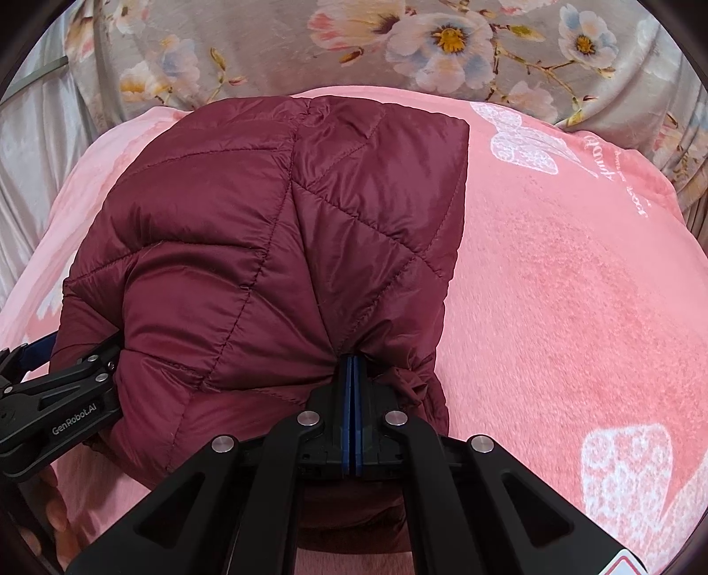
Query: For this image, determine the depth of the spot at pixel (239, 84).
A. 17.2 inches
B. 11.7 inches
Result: A. 17.2 inches
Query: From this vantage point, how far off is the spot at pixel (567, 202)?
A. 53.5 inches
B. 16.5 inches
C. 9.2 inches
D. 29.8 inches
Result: C. 9.2 inches
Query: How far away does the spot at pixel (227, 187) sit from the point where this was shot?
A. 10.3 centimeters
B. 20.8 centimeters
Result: A. 10.3 centimeters
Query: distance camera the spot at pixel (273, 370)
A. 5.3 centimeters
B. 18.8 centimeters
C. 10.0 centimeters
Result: C. 10.0 centimeters
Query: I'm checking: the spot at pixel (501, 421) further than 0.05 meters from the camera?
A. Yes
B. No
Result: A. Yes
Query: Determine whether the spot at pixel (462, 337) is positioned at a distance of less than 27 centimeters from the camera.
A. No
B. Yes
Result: B. Yes
